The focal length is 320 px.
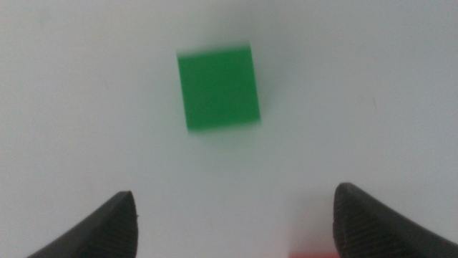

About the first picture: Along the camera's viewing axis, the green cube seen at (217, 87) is 20cm out.
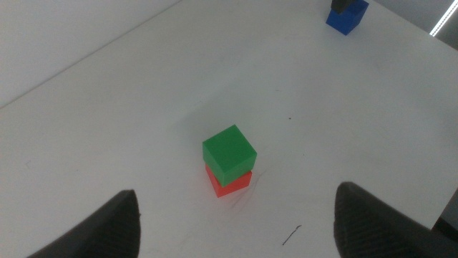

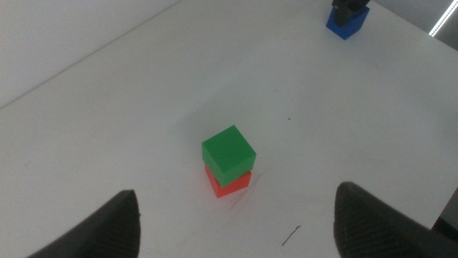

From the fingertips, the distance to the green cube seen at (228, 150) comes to 29cm.
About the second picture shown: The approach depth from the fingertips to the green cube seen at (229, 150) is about 27cm.
